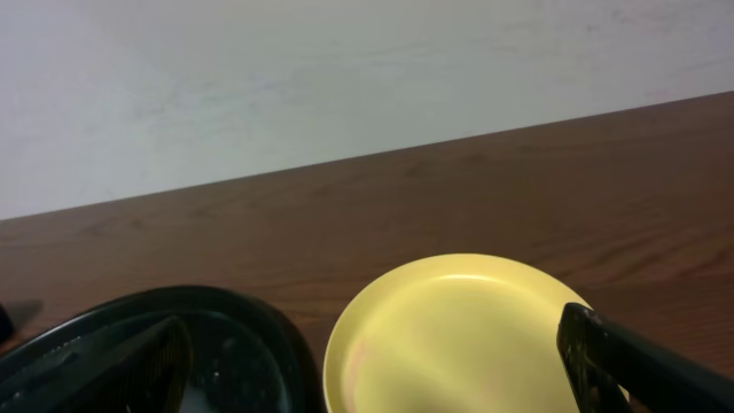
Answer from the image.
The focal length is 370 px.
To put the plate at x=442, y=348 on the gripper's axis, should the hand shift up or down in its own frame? Down.
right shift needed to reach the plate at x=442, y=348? Yes.
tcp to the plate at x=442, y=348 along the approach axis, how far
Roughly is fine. Around 5 inches.
